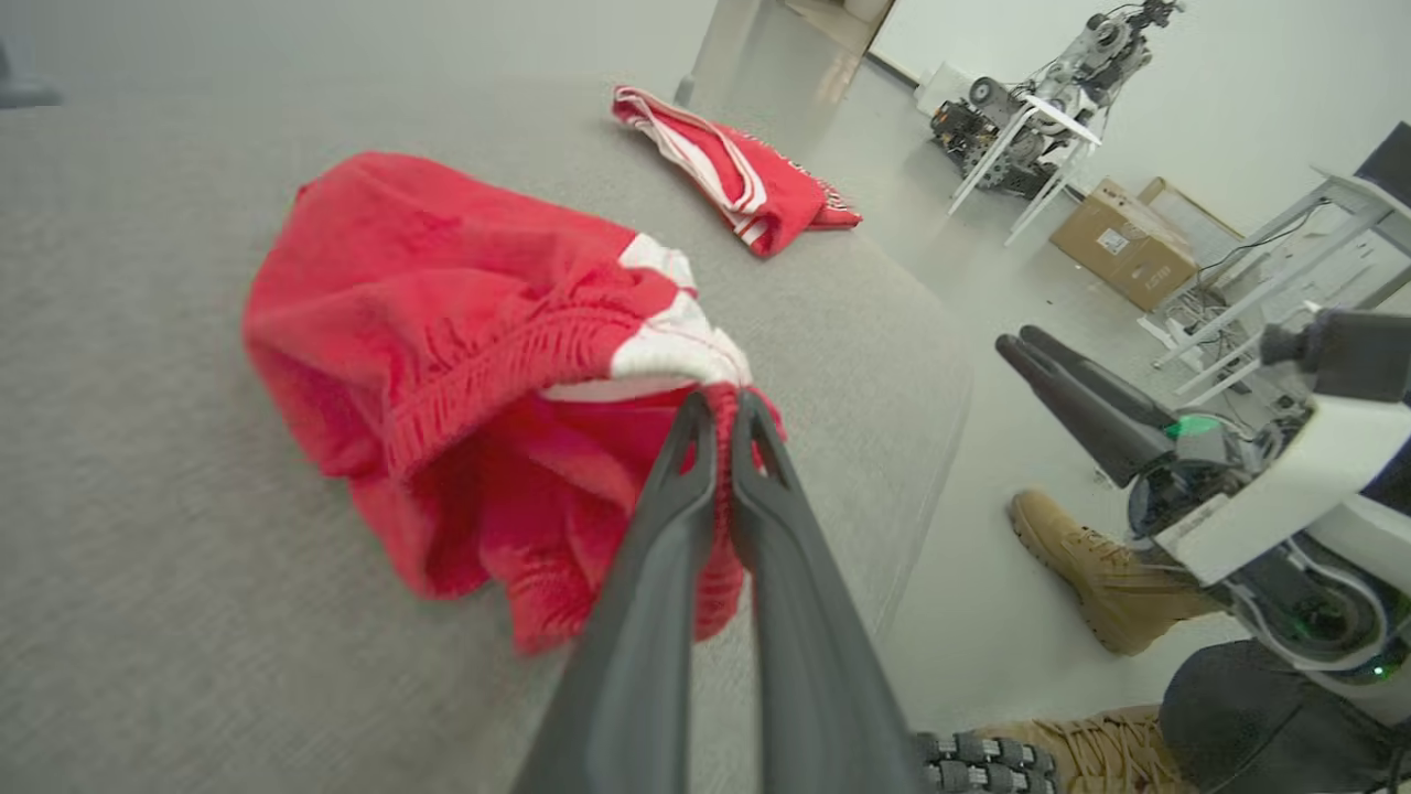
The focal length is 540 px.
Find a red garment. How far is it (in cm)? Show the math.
Position in the image: (736, 183)
Opposite edges: (613, 102), (809, 230)
Apparent size = √((809 - 613)² + (230 - 102)²) = 234 px
Real size ≈ 20.0 cm
Depth = focal length · real size / apparent size = 540 · 20.0 / 234 = 46.2 cm
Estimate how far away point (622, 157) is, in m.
0.431
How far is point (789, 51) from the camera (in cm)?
334.9
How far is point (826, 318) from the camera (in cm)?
40.4
